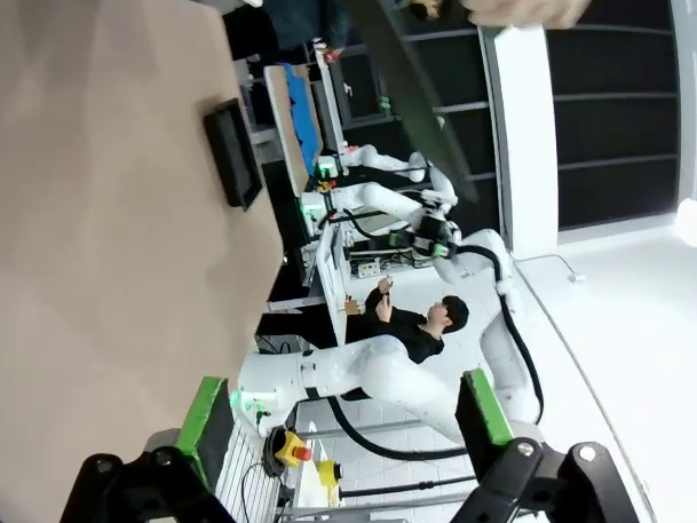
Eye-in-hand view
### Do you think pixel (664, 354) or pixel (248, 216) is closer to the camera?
Pixel (248, 216).

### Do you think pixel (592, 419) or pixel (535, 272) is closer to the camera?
Pixel (592, 419).

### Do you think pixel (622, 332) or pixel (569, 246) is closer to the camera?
Pixel (622, 332).

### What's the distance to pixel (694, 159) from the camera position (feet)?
13.1 feet.

